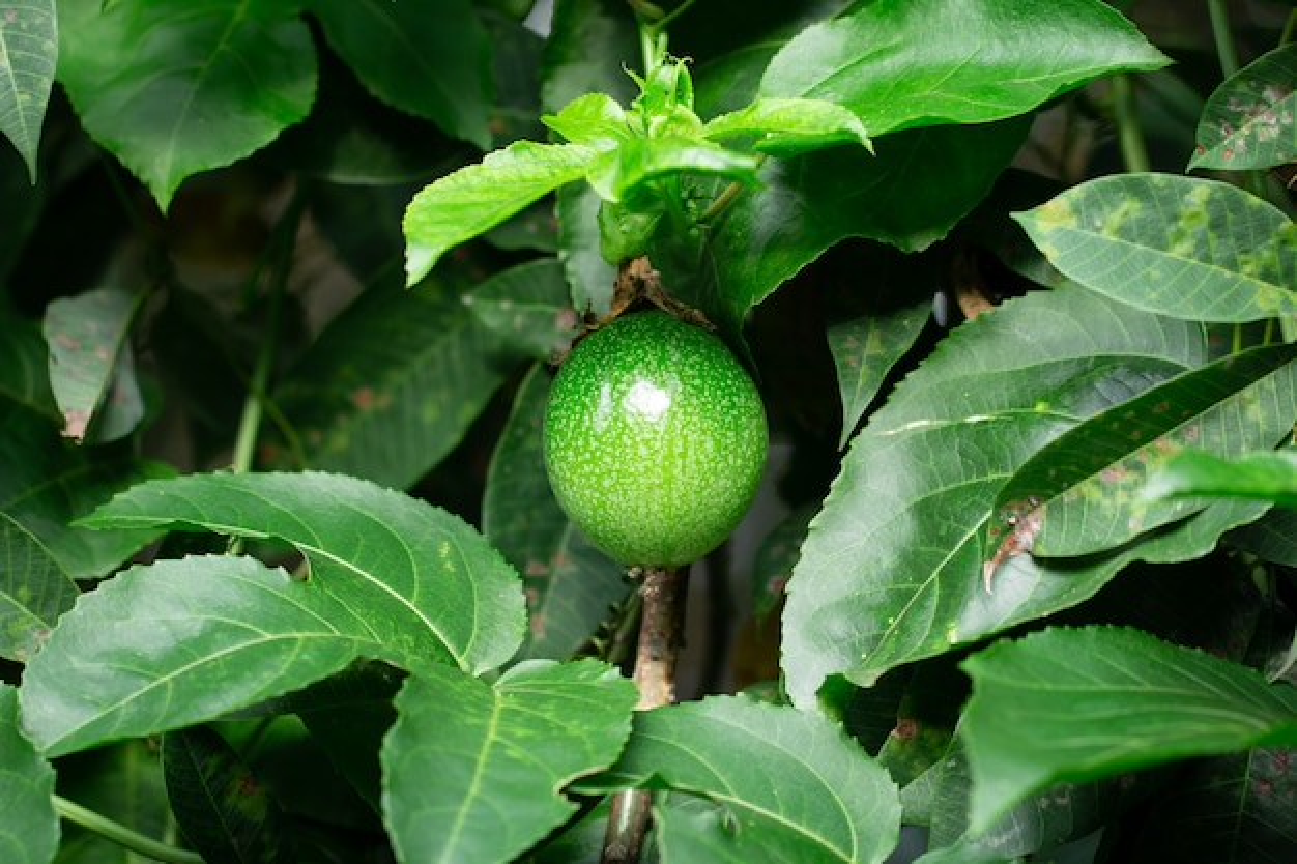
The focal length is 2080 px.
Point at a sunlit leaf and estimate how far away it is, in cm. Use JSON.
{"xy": [357, 556], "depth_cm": 50.2}
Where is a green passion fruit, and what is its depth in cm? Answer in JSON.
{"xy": [653, 440], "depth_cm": 49.5}
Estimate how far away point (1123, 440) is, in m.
0.477
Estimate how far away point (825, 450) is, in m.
0.656
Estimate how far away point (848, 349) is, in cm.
54.9
